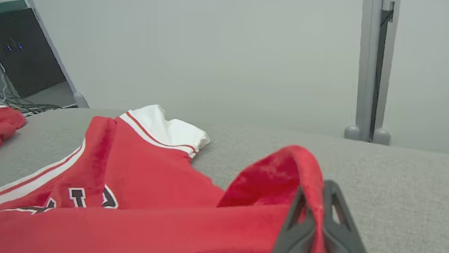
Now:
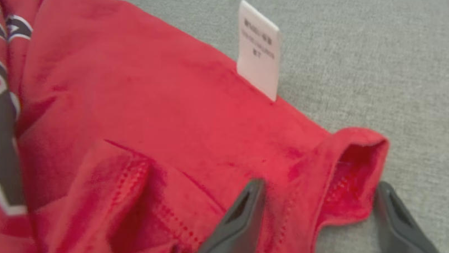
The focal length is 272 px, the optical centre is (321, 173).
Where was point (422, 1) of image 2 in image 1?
[413, 189]
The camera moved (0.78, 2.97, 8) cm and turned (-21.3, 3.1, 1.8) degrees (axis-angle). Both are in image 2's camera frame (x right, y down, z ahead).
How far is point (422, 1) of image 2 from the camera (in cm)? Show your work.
In image 1: (413, 189)
Lens distortion: small
Corrected for the turn = (413, 189) rotated by (21.3, -3.1, -1.8) degrees = (400, 83)
Parallax in y = 83 - 1 = 82 px
Pixels from centre = 83 - 173 = -90 px
Depth = (focal length × move down - pixels from centre × move ahead) / parallax = (272 × 2.97 - (-90) × 8) / 82 = (807.84 - (-720)) / 82 = 1527.84 / 82 = 18.6 cm
